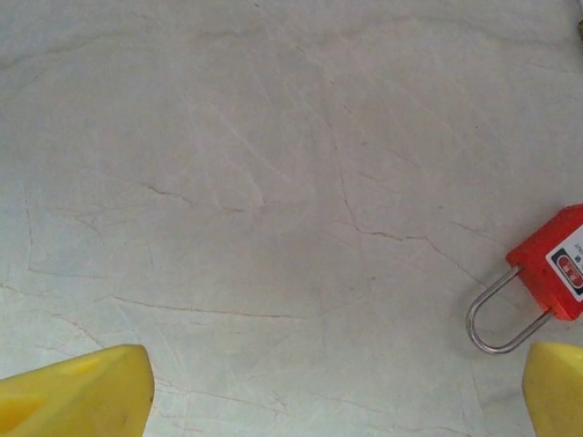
Which way should I slide the crop box to centre the red padlock, right or left?
(a) right
(b) left

a

Reading the photo right to left like a line of Arabic text, do you come to the red padlock after or before the photo's centre?
(a) before
(b) after

a

